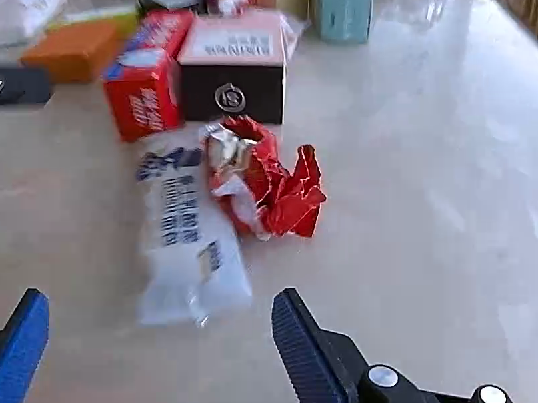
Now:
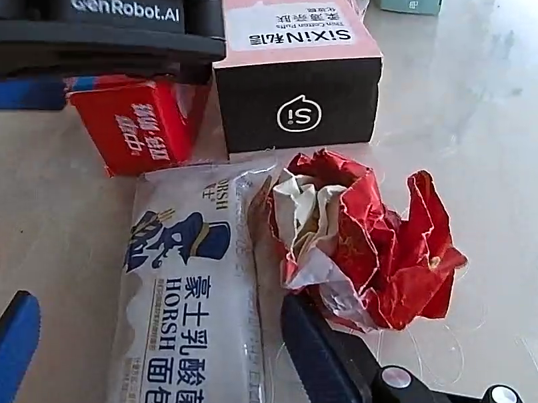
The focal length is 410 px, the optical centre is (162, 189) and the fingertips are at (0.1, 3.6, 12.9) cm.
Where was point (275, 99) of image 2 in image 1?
[213, 86]
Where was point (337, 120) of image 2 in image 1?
[255, 104]
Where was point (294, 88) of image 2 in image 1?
[225, 80]
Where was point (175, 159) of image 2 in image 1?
[165, 129]
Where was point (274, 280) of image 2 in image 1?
[207, 189]
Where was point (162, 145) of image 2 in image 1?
[159, 119]
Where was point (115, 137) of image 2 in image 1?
[127, 112]
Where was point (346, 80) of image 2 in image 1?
[259, 78]
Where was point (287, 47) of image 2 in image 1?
[227, 56]
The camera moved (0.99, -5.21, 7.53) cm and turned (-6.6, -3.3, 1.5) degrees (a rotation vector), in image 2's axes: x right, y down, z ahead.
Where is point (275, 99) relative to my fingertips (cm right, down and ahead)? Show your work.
Same point in image 1: (213, 86)
Lens distortion: small
With the camera's turn undone = (213, 86) rotated by (6.6, 3.3, -1.5) degrees = (236, 31)
Shift in y = 31 - 99 = -68 px
Pixels from centre = 31 - 189 = -158 px
Depth = (focal length * move down - pixels from centre * move ahead) / shift = (410 * (-5.21) - (-158) * 7.53) / (-68) = (-2136.1 - (-1189.74)) / (-68) = -946.36 / (-68) = 13.9 cm
Right of the camera ≈ 4.0 cm
Down from the camera ≈ -3.2 cm
From the fingertips = (right, down, depth) - fingertips = (4.0, -3.2, 13.9) - (0.1, 3.6, 12.9) = (3.9, -6.8, 1.0) cm
Would closing now pinch that exact spot? no
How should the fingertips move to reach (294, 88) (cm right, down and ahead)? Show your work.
Same point in image 1: (225, 80)
Lens distortion: small
With the camera's turn undone = (225, 80) rotated by (6.6, 3.3, -1.5) degrees = (249, 24)
Shift in y = 24 - 88 = -64 px
Pixels from centre = 24 - 189 = -165 px
Depth = (focal length * move down - pixels from centre * move ahead) / shift = (410 * (-5.21) - (-165) * 7.53) / (-64) = (-2136.1 - (-1242.45)) / (-64) = -893.65 / (-64) = 14.0 cm
Right of the camera ≈ 4.8 cm
Down from the camera ≈ -3.7 cm
From the fingertips = (right, down, depth) - fingertips = (4.8, -3.7, 14.0) - (0.1, 3.6, 12.9) = (4.7, -7.3, 1.1) cm
Would closing now pinch that exact spot? no
